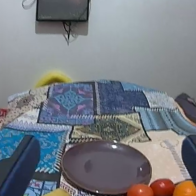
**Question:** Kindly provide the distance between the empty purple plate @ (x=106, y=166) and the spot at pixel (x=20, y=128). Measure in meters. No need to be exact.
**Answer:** approx 0.35 m

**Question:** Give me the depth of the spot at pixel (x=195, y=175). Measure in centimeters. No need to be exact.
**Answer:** 10 cm.

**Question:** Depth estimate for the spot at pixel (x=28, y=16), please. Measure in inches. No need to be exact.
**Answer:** Looks like 58 in.

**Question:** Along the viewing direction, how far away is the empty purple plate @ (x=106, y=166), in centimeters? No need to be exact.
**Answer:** It's roughly 45 cm from the lens.

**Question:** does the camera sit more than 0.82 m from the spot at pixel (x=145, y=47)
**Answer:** yes

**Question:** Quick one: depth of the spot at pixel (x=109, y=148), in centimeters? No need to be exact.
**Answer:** Estimated at 51 cm.

